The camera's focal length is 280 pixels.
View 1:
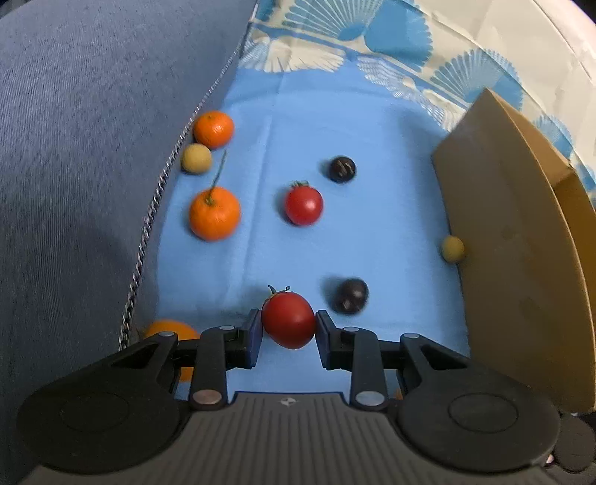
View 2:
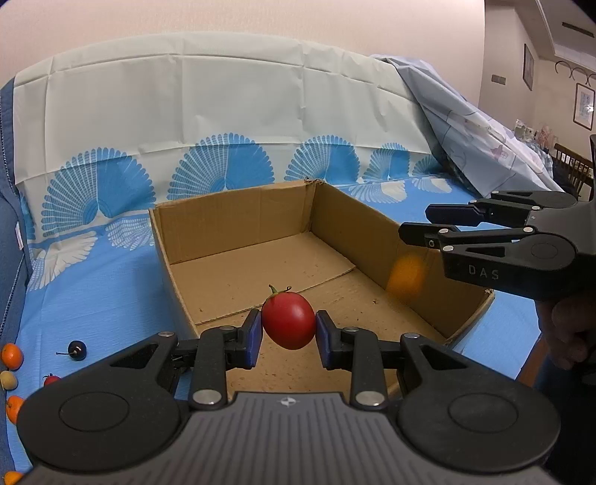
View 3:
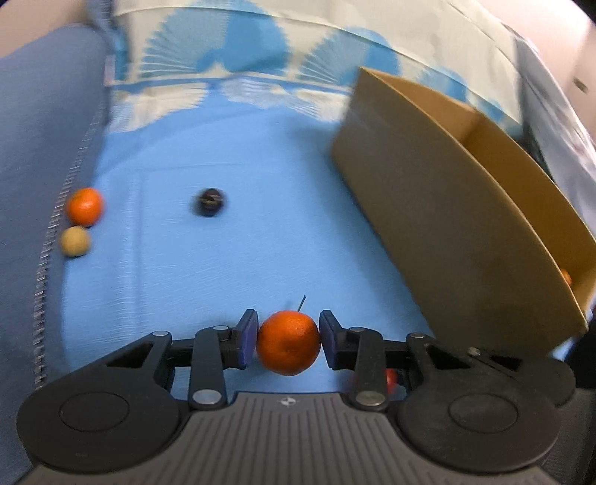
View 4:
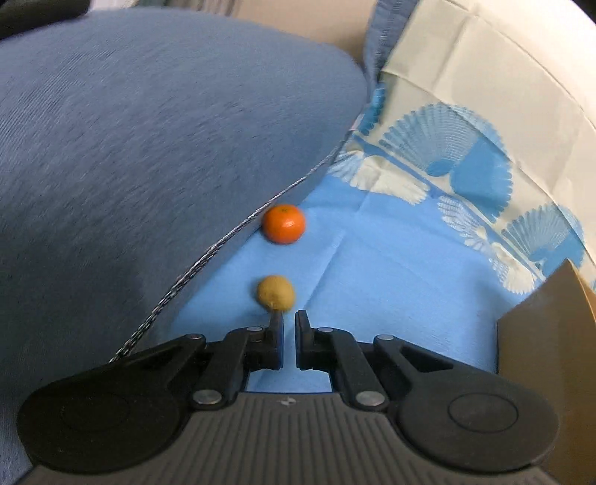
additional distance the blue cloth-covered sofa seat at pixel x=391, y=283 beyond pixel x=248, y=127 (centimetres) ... 14
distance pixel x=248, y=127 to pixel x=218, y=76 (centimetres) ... 3
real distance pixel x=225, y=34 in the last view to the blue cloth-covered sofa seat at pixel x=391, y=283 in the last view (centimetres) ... 26
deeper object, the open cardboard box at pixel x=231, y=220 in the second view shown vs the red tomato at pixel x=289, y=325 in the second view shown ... open cardboard box
